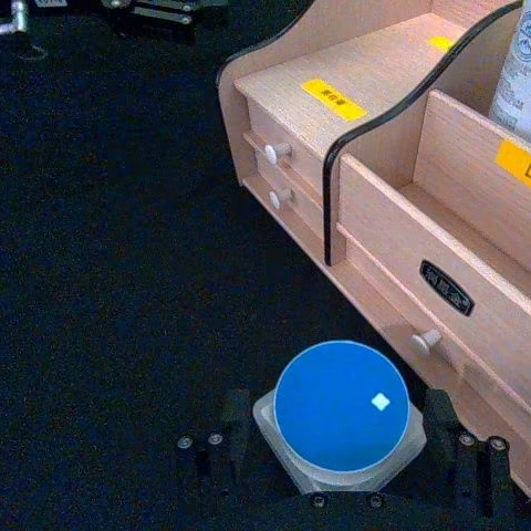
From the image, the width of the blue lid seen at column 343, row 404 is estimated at 0.052 meters.
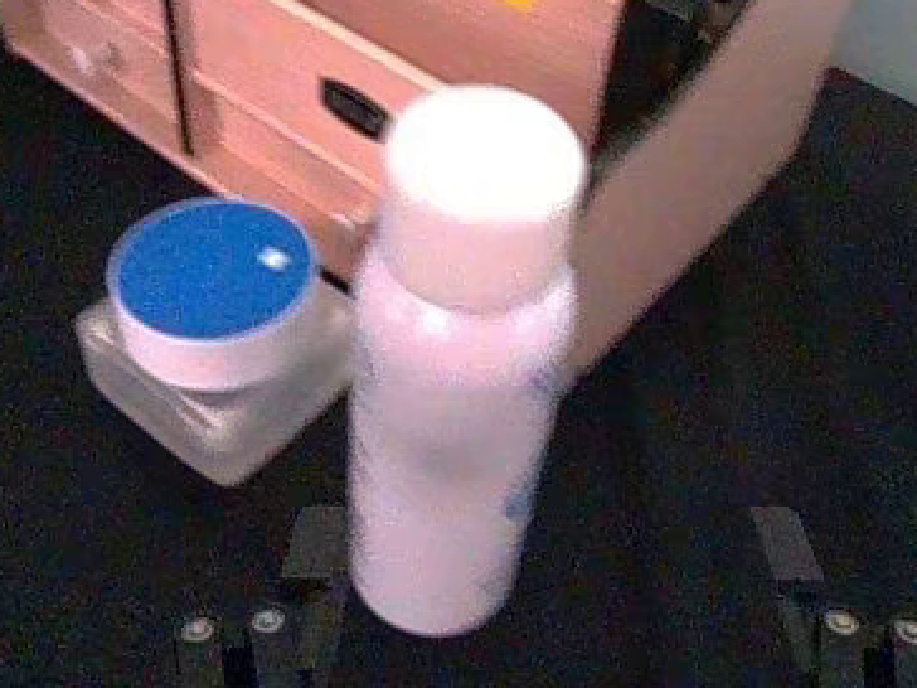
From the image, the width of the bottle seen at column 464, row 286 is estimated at 0.040 meters.
